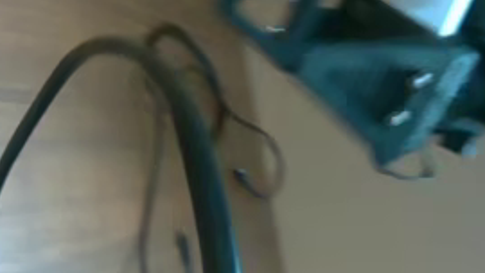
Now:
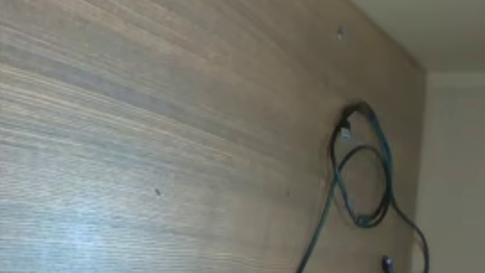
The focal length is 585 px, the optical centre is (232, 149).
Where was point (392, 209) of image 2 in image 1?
[230, 119]
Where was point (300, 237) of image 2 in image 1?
[139, 177]
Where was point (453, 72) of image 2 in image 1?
out of view
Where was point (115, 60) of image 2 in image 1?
out of view
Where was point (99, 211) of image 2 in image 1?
out of view
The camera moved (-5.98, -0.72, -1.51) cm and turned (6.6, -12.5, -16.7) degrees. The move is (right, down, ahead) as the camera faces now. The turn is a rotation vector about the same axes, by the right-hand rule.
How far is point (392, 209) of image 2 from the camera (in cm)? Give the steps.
Same point in image 1: (230, 119)
Lens distortion: small
With the camera's turn undone = (230, 119) rotated by (-6.6, 12.5, 16.7) degrees = (357, 205)
Shift in x = 357 - 392 = -35 px
Pixels from centre = 357 - 232 = 125 px
Depth = (focal length * move right - pixels from centre * move ahead) / shift = (585 * (-5.98) - 125 * (-1.51)) / (-35) = (-3498.3 - (-188.75)) / (-35) = -3309.55 / (-35) = 94.6 cm
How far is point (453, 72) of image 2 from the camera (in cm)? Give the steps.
Same point in image 1: out of view, so can't triangulate
Depth ≈ 103.0 cm
